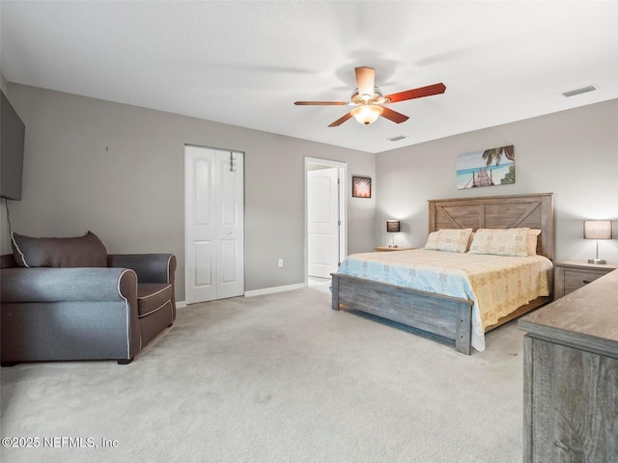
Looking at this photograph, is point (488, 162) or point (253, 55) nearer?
point (253, 55)

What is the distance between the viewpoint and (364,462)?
1.37m

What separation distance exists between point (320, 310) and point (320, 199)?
2696 millimetres

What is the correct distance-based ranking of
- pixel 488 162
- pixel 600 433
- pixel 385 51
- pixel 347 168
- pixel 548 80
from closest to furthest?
pixel 600 433, pixel 385 51, pixel 548 80, pixel 488 162, pixel 347 168

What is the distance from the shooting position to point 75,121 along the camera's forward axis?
3.31 m

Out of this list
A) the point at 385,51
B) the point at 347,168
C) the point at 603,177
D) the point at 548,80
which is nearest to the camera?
the point at 385,51

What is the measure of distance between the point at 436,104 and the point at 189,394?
3737mm

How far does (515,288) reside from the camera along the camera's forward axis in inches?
123

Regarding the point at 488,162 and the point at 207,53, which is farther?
the point at 488,162

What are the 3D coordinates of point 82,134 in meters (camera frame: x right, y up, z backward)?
(-2.44, 1.04, -3.35)

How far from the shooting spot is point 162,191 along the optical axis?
3.83m

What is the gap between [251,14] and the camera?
6.81 feet

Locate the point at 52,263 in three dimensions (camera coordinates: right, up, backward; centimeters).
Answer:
(-210, -26, -254)

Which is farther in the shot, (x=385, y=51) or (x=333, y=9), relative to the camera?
(x=385, y=51)

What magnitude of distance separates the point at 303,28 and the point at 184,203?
2.60 metres

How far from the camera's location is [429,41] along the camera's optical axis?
237 cm

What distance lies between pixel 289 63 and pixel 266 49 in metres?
0.27

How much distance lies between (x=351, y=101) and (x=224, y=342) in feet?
7.94

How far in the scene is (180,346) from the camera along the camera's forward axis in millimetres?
2643

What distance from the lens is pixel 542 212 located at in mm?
3980

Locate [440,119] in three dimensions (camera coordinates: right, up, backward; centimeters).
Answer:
(174, 149, -412)

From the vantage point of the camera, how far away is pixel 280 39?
234cm

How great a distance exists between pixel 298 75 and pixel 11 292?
2.83 m
